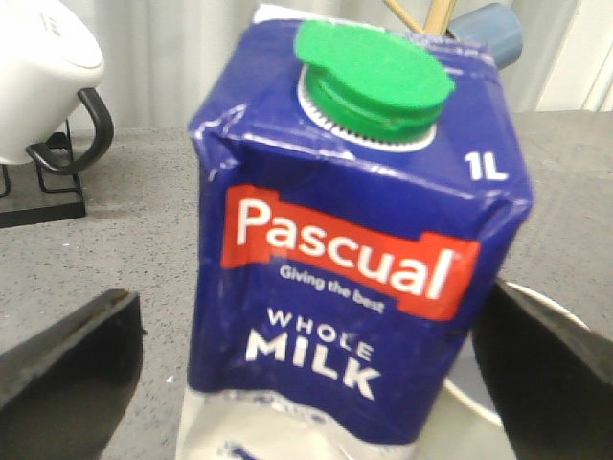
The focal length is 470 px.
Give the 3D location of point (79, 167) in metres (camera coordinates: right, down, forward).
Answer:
(-0.156, -0.030, 0.325)

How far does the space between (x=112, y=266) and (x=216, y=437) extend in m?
0.214

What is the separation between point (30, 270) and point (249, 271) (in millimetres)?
264

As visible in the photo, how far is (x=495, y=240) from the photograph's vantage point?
85mm

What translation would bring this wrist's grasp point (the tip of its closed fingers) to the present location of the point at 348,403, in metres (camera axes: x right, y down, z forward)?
(0.011, 0.015, 0.001)

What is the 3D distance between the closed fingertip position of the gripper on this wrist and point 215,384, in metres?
0.027

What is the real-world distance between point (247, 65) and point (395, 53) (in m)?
0.031

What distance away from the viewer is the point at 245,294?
0.346 ft

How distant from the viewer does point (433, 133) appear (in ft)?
0.302

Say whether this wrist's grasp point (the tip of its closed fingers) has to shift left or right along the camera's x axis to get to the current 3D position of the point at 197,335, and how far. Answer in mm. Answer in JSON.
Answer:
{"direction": "left", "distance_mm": 26}

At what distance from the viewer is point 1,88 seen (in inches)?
10.80

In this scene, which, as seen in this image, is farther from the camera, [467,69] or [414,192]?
[467,69]

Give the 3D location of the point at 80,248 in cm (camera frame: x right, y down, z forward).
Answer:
(-15.7, 2.6, 33.1)

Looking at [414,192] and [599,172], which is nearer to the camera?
[414,192]

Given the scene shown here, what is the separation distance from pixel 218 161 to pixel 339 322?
0.145 ft

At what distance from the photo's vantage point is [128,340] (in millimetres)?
97

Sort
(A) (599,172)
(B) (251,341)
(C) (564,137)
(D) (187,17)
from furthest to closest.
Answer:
(C) (564,137) → (A) (599,172) → (D) (187,17) → (B) (251,341)

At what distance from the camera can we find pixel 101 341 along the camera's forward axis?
8.7cm

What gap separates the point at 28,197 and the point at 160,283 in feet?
0.429

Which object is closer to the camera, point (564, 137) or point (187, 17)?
point (187, 17)

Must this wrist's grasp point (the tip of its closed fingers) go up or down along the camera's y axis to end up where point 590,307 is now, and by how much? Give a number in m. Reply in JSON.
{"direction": "down", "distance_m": 0.043}

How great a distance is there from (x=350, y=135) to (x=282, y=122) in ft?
0.042

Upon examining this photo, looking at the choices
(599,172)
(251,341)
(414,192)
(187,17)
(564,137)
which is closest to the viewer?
(414,192)

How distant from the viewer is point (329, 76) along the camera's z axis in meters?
0.087

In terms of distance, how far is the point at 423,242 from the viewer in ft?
0.287

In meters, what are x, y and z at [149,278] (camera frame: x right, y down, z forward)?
(-0.105, 0.045, 0.317)

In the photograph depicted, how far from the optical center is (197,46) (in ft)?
1.689
